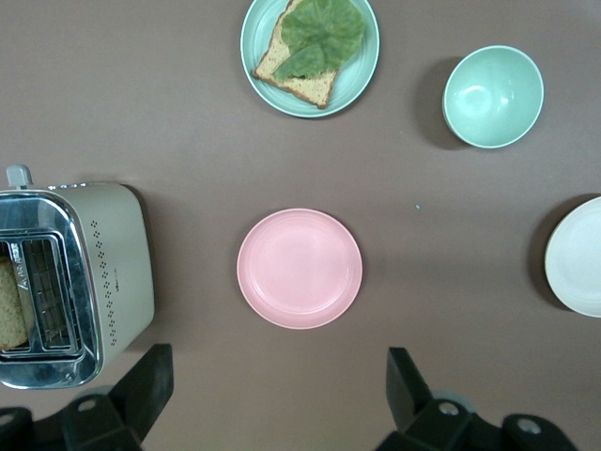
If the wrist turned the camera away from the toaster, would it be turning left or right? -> right
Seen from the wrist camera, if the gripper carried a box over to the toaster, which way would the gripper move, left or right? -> left
